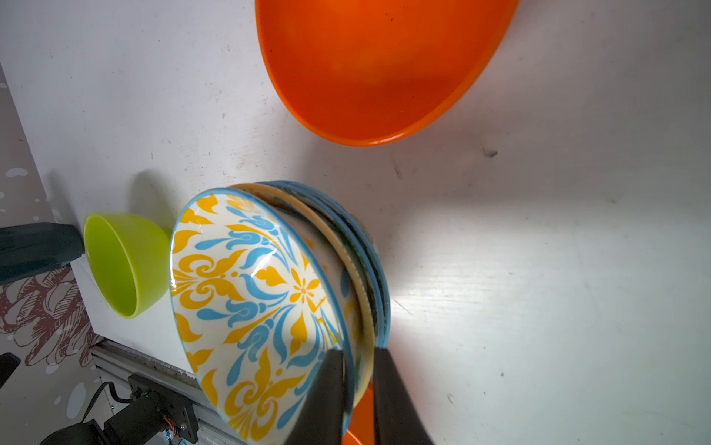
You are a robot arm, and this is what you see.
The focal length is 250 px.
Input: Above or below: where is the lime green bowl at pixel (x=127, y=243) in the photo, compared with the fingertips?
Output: Above.
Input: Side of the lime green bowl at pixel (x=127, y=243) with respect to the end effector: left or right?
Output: Left.
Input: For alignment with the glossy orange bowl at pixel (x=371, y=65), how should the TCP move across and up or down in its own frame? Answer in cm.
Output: Right by 0.8 centimetres; up by 9.8 centimetres.
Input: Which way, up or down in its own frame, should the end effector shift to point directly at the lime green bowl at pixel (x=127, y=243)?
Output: Down.
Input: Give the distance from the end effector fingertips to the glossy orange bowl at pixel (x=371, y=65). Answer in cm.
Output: Approximately 13.9 centimetres.
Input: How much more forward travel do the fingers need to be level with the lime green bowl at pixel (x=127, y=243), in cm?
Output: Approximately 14.1 centimetres.
